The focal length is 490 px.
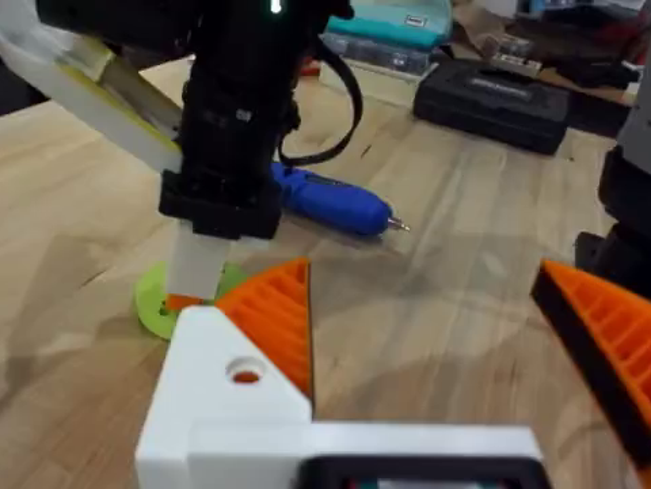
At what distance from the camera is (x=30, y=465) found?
0.272m

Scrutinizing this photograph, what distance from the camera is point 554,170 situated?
724 mm

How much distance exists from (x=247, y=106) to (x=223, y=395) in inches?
6.44

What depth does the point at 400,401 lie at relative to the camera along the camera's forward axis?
346 millimetres

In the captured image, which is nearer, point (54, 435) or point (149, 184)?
point (54, 435)

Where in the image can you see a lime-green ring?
(156, 306)

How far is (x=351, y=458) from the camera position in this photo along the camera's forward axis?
0.109m

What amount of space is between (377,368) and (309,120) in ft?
1.604

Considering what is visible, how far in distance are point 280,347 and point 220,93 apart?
147 millimetres

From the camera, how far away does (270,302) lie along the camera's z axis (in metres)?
0.180

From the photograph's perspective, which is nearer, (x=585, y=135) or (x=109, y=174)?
(x=109, y=174)

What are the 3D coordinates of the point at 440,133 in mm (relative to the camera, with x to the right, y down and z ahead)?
(179, -173, 784)

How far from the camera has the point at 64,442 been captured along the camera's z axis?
28.5 cm

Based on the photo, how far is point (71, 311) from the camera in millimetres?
370

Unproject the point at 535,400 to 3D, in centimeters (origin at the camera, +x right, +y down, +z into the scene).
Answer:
(15.3, 11.3, 36.5)

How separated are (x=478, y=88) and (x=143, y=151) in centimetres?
69.3

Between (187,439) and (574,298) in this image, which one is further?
(574,298)

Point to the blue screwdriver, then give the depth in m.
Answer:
(332,203), 0.497 m

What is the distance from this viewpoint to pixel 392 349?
15.19 inches
